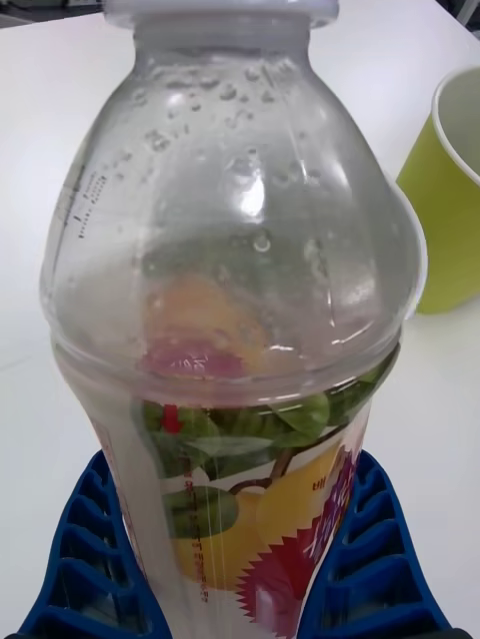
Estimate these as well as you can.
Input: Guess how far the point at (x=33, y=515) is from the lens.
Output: 15.2in
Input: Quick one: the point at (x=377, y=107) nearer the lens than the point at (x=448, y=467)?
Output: no
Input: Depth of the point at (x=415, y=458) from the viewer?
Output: 17.6in
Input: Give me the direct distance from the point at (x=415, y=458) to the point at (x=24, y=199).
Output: 23.3in
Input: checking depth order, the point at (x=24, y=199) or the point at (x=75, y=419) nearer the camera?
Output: the point at (x=75, y=419)
